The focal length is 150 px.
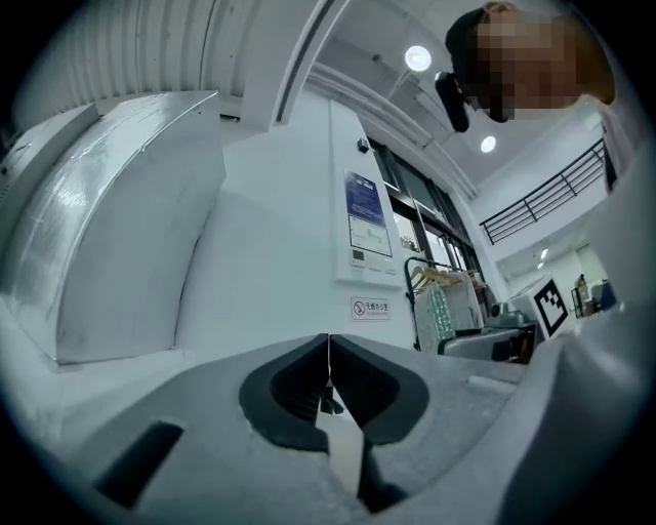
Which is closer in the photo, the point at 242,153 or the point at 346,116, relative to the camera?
the point at 242,153

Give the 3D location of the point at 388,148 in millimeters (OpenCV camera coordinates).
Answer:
(1389, -2570, 2970)

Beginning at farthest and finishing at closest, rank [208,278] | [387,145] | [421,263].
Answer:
1. [387,145]
2. [421,263]
3. [208,278]

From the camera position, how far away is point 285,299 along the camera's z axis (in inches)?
22.65

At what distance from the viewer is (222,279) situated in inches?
19.33

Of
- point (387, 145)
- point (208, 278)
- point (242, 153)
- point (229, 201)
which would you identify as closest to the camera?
point (208, 278)

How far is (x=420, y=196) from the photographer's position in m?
2.974

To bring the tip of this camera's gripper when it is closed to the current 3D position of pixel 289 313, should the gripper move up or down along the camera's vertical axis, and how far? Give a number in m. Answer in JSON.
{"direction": "down", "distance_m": 0.149}

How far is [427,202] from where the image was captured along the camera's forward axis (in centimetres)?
305.9

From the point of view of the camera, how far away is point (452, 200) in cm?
403.3

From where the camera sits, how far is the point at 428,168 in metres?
3.393

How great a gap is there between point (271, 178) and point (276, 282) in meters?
0.562

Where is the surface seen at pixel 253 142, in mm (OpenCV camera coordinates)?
(-481, -763, 800)

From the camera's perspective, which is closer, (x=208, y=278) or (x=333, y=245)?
(x=208, y=278)

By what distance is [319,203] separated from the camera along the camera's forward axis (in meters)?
0.843

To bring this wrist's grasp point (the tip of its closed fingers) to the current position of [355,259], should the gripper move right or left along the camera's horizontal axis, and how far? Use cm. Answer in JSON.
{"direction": "right", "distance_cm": 12.4}

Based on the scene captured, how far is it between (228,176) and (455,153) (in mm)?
5681

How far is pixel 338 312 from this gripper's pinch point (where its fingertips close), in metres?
0.575

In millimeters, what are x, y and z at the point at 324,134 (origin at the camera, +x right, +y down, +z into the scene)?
(-37, -1190, 1236)

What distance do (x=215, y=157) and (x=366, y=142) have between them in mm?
1545

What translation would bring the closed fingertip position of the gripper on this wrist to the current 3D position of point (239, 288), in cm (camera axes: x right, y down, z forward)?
(-32.8, 5.0, 39.9)

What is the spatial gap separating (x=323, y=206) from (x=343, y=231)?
0.194 m

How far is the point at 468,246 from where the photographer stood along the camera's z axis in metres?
3.060

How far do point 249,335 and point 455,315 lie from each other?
124.7cm

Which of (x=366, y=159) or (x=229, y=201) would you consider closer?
(x=229, y=201)

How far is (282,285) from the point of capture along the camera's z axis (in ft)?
1.941

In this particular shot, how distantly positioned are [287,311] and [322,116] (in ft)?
6.905
